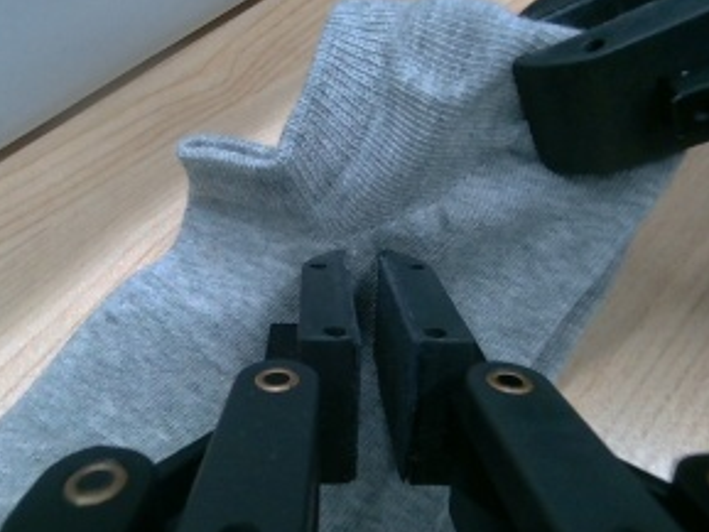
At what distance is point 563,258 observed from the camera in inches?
3.66

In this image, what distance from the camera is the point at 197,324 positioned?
0.099 meters

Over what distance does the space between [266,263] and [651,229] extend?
97mm

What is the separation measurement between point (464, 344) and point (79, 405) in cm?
6.9

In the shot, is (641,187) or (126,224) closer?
(641,187)

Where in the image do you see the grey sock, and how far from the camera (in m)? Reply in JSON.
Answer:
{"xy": [428, 158], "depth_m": 0.087}

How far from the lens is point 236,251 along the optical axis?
104mm

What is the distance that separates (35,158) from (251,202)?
0.251 ft

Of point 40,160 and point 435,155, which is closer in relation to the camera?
point 435,155

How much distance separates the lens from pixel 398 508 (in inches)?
3.38

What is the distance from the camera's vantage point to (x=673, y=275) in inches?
5.12

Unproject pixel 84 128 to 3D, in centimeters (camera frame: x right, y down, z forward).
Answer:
(-7.4, -3.8, 14.0)

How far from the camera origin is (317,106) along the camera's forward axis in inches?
3.40

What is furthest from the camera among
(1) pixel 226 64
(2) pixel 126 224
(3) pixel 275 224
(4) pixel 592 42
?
(1) pixel 226 64

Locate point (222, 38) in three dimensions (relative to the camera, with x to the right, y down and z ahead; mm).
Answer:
(-42, -71, 164)

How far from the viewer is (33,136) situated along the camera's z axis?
138mm

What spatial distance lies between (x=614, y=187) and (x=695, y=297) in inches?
2.26

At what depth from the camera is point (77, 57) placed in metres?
0.130
